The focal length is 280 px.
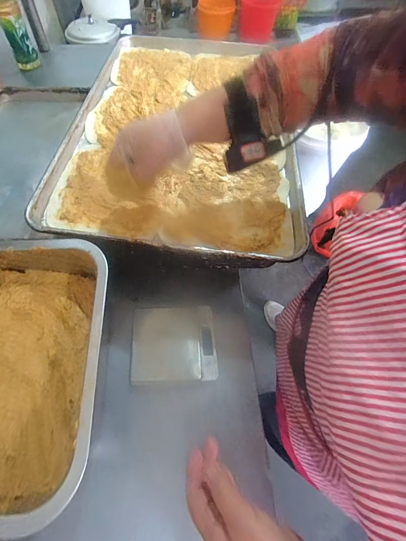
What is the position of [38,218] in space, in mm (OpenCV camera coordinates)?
(-242, -81, 389)

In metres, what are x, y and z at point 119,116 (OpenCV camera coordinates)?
(-0.168, -0.315, 0.510)

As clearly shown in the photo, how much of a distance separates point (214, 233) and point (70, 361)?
252 millimetres

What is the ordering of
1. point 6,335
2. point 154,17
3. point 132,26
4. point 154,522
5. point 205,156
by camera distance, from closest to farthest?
point 6,335 < point 154,522 < point 205,156 < point 132,26 < point 154,17

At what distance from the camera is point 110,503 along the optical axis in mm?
419

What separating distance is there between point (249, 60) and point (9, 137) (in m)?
0.595

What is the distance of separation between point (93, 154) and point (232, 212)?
0.889 ft

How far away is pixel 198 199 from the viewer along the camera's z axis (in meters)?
0.438

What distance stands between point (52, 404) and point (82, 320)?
0.095 metres

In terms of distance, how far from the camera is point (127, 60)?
1.982 ft

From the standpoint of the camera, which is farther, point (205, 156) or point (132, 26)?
point (132, 26)

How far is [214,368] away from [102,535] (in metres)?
0.227

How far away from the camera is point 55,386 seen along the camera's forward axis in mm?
369

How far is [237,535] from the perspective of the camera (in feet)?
0.956

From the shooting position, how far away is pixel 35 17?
707 millimetres

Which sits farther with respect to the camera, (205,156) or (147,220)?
(205,156)

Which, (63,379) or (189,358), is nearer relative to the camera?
(63,379)

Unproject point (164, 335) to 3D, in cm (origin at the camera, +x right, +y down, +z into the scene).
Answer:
(-6.2, 8.9, 45.8)

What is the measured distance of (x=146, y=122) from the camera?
0.294 m

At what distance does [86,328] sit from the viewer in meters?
0.386

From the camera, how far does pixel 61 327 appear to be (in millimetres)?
386

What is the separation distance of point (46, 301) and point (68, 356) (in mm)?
78

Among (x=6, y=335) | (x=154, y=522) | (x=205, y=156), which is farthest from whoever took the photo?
(x=205, y=156)
